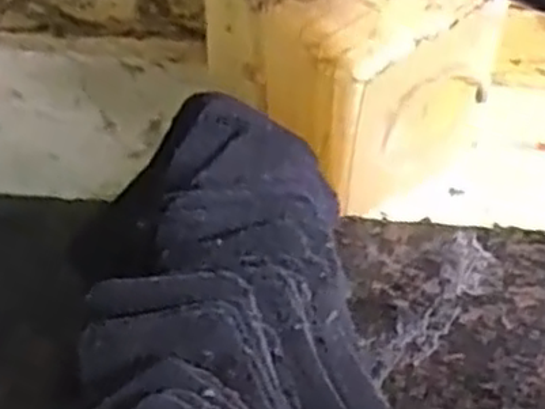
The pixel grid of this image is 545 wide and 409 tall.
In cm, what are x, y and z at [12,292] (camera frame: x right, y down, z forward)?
(-12.4, 4.4, 42.5)

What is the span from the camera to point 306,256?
1.077ft

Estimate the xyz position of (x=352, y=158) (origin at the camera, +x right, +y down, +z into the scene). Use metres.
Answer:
(0.040, -0.022, 0.430)

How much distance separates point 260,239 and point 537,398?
0.500 feet

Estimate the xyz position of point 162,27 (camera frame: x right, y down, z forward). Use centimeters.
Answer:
(-7.1, -11.4, 59.5)

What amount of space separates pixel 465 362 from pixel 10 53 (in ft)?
1.20

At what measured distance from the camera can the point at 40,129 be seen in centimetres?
53.8

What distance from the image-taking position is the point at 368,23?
40.4 cm

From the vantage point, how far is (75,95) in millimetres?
555

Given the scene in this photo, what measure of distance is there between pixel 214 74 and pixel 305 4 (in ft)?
0.33

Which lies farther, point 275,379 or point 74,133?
point 74,133

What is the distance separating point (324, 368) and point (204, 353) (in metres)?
0.06

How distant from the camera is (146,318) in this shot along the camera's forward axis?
30.0 cm

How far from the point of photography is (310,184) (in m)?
0.37

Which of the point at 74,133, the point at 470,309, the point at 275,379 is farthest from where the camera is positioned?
the point at 74,133

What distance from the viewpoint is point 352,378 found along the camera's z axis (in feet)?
1.14

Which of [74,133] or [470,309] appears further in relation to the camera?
[74,133]

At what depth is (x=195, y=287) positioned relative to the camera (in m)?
0.30

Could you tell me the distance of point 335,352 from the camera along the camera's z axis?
1.116 feet

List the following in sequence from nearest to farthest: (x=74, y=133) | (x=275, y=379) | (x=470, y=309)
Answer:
(x=275, y=379)
(x=470, y=309)
(x=74, y=133)

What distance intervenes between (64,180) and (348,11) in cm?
19.9

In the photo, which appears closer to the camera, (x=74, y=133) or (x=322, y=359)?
(x=322, y=359)

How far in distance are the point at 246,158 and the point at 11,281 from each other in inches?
5.50
